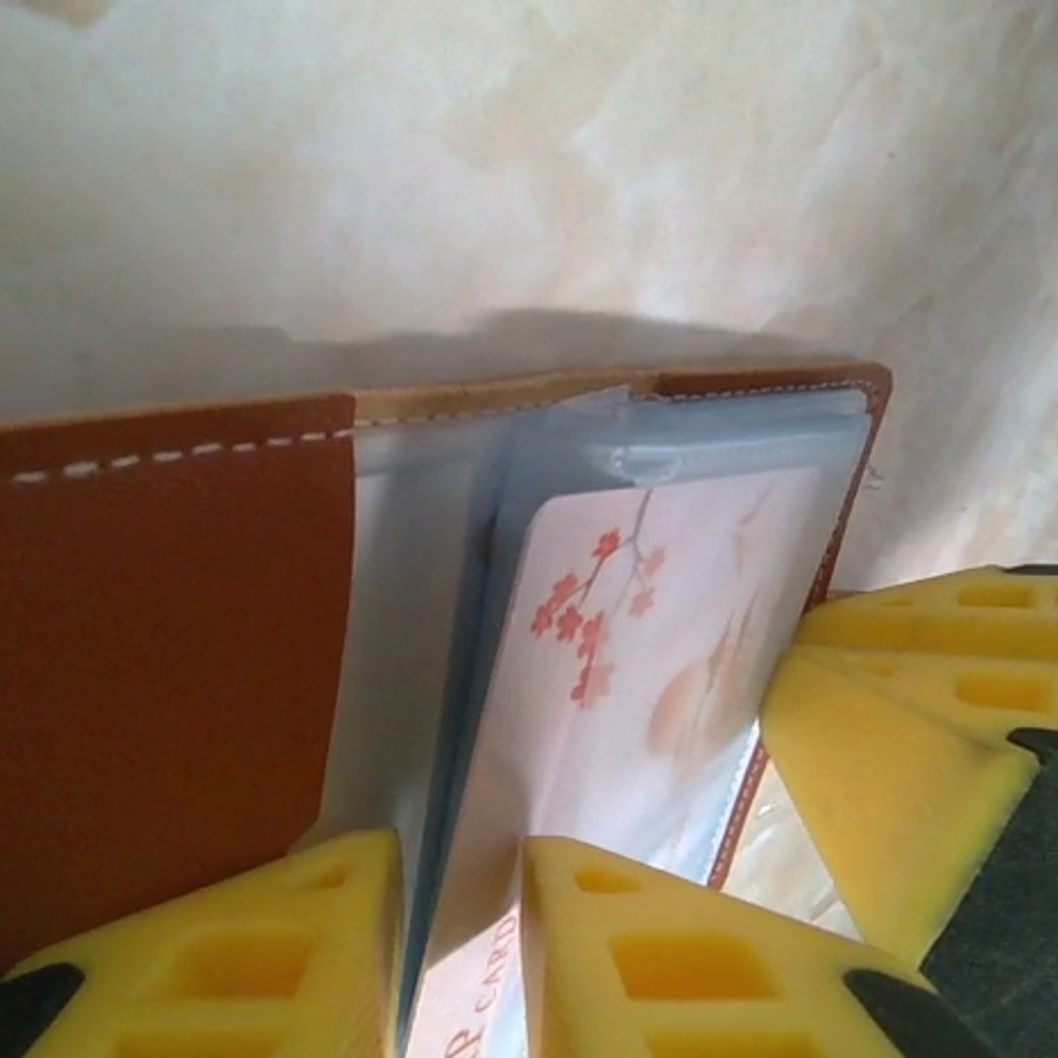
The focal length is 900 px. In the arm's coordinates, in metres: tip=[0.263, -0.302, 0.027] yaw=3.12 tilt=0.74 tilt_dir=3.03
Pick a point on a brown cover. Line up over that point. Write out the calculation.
Brown cover: pixel (46, 646)
Spot straight below the gripper: (452, 866)
Gap right in the image ≈ -0.031 m
Gap up in the image ≈ 0.041 m
Image right, in the arm's axes = (cos(yaw), sin(yaw)) = (cos(3.12), sin(3.12)) = (-1.000, 0.022)
Image up, in the arm's axes = (-sin(yaw), cos(yaw)) = (-0.022, -1.000)
Move = gap right × image right + gap up × image up = -0.031 × (-1.000, 0.022) + 0.041 × (-0.022, -1.000) = (0.030, -0.042) m
Goal = tip + move = (0.263, -0.302) + (0.030, -0.042) = (0.293, -0.344) m
Length of the move = √(0.030² + (-0.042)²) = 0.052 m
Lined up to begin with (within 0.02 m)? 0.052 ≥ 0.02, so no
